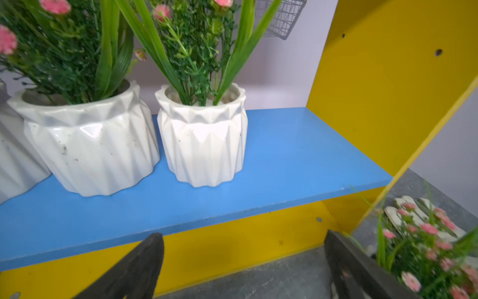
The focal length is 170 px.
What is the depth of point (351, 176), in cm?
20.8
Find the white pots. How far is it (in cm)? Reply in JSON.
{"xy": [204, 144], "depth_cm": 14.7}
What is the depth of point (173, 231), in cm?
14.7
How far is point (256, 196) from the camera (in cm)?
17.4
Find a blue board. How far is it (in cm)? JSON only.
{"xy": [297, 160], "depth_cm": 22.3}
